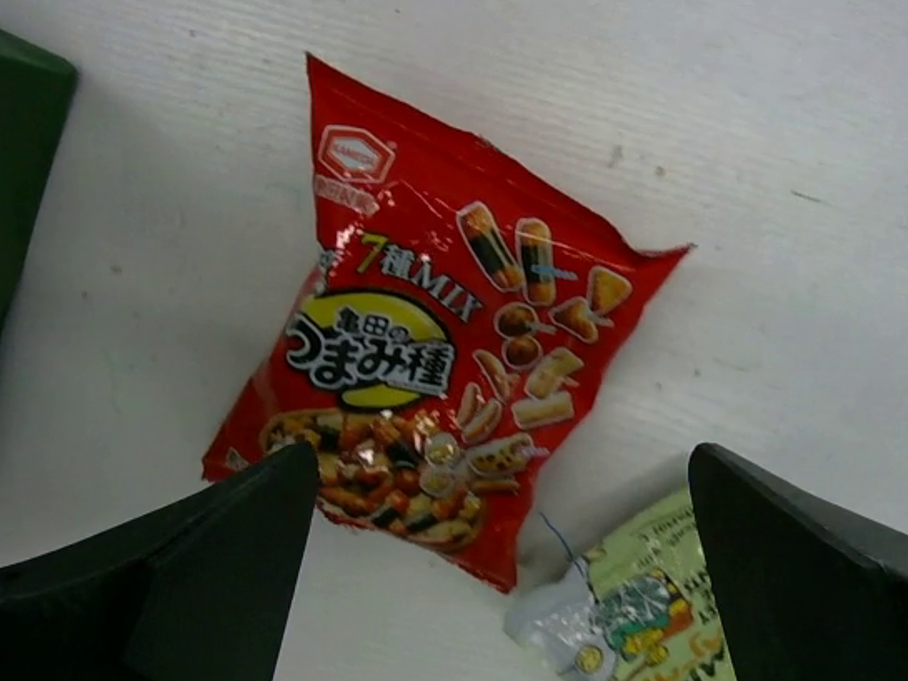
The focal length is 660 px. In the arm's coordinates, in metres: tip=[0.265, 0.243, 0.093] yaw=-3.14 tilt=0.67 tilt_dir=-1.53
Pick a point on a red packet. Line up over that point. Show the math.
Red packet: at (437, 413)
Where the gripper would land: (508, 410)
Gap right in the image ≈ -0.021 m
Gap up in the image ≈ -0.001 m
Image right, in the arm's axes = (cos(yaw), sin(yaw)) = (cos(-3.14), sin(-3.14)) = (-1.000, -0.002)
Image up, in the arm's axes = (-sin(yaw), cos(yaw)) = (0.002, -1.000)
Move = gap right * image right + gap up * image up = -0.021 * (-1.000, -0.002) + (-0.001) * (0.002, -1.000) = (0.021, 0.001) m
Target = tip + move = (0.265, 0.243) + (0.021, 0.001) = (0.286, 0.244) m
Distance to move = sqrt(0.021^2 + 0.001^2) = 0.021 m
Lined up already (within 0.02 m)? 0.021 >= 0.02, so no
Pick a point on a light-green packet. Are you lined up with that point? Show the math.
Light-green packet: at (653, 638)
Where the gripper would land: (508, 410)
Gap right in the image ≈ 0.051 m
Gap up in the image ≈ -0.089 m
Image right, in the arm's axes = (cos(yaw), sin(yaw)) = (cos(-3.14), sin(-3.14)) = (-1.000, -0.002)
Image up, in the arm's axes = (-sin(yaw), cos(yaw)) = (0.002, -1.000)
Move = gap right * image right + gap up * image up = 0.051 * (-1.000, -0.002) + (-0.089) * (0.002, -1.000) = (-0.051, 0.089) m
Target = tip + move = (0.265, 0.243) + (-0.051, 0.089) = (0.214, 0.332) m
Distance to move = sqrt((-0.051)^2 + 0.089^2) = 0.103 m
Lined up (within 0.02 m)? 0.103 >= 0.02, so no
